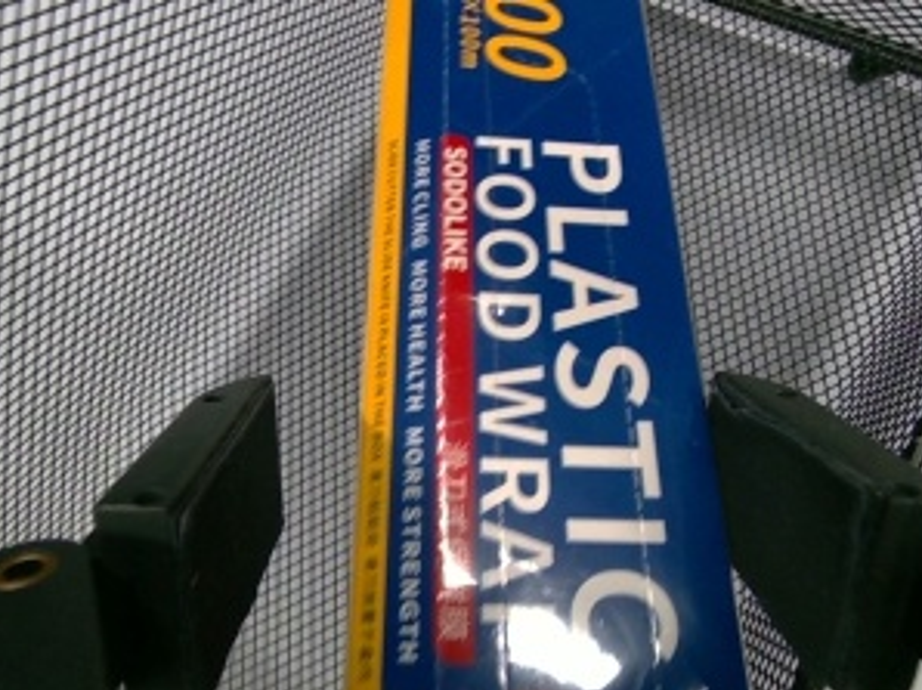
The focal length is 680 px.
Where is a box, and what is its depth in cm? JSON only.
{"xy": [542, 614], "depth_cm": 8.7}
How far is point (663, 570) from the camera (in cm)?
8.9
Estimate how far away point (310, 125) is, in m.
0.232
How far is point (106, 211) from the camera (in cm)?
23.9
